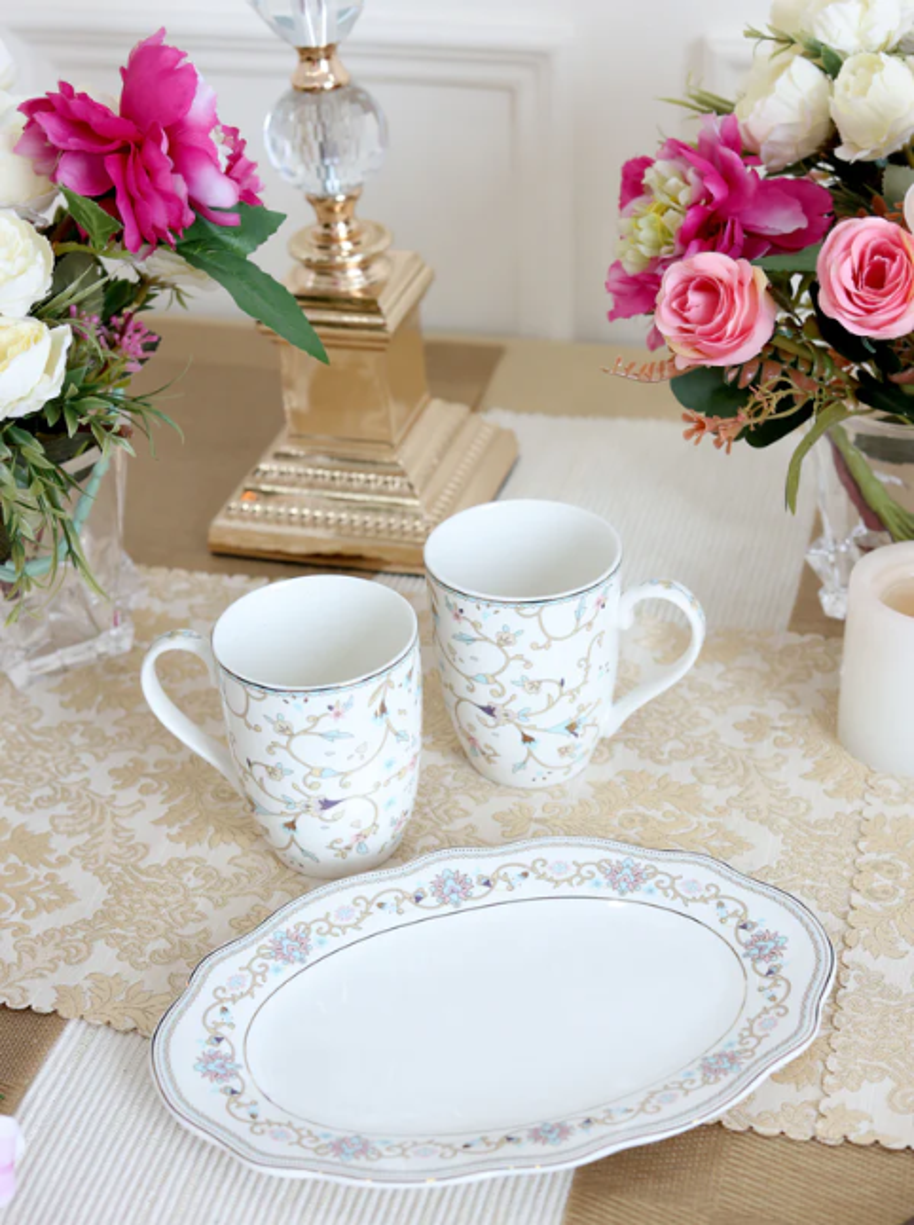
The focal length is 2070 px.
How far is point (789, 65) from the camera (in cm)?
81.5
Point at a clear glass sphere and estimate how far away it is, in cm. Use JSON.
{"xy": [327, 139], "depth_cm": 96.2}
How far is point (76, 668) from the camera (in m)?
0.944
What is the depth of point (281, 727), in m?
0.780
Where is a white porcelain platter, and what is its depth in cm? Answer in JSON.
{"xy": [493, 1015], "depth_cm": 76.9}
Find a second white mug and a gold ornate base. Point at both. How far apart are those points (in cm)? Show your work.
Second white mug: at (313, 715), depth ≈ 77.6 cm
Gold ornate base: at (365, 495), depth ≈ 101.6 cm
Gap in the image plane ≈ 9.6 cm
Depth gap = 101.6 - 77.6 = 24.0 cm
Distance = sqrt(gap in the image plane^2 + depth gap^2) = sqrt(9.6^2 + 24.0^2) = 25.8 cm
